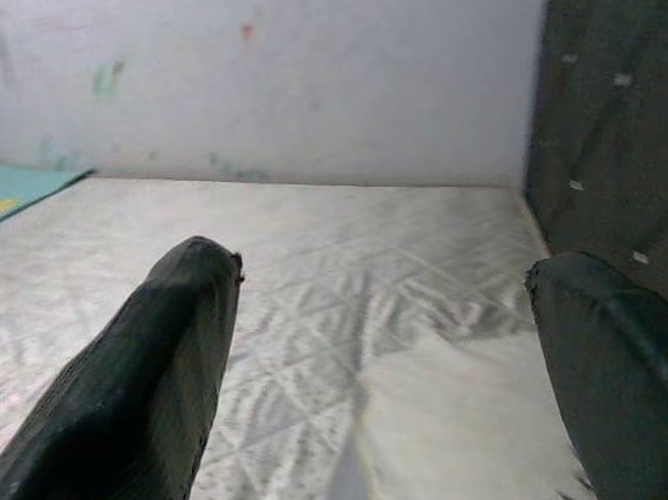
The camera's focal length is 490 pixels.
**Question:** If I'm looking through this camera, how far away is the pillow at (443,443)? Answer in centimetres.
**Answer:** 37.0

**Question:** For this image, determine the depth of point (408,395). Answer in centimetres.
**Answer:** 43.2

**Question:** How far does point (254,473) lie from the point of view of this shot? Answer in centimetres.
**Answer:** 55.4

